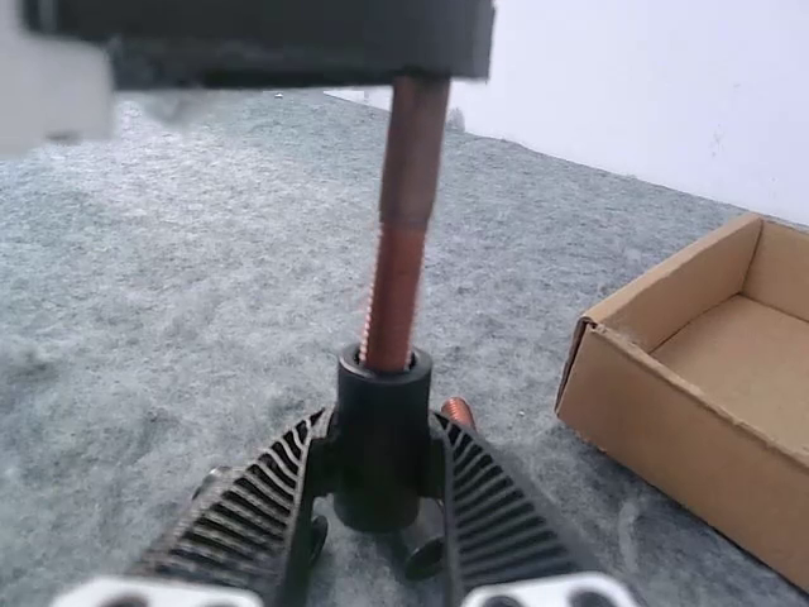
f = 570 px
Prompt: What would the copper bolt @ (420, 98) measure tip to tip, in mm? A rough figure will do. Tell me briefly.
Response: Lengthwise, the copper bolt @ (420, 98) comes in at around 52 mm.

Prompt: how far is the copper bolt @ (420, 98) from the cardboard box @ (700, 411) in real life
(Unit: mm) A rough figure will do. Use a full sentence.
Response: distance from the cardboard box @ (700, 411) to the copper bolt @ (420, 98) is roughly 120 mm

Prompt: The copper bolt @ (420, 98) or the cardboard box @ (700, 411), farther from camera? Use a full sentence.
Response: Of the copper bolt @ (420, 98) and the cardboard box @ (700, 411), the one sitting further away is the cardboard box.

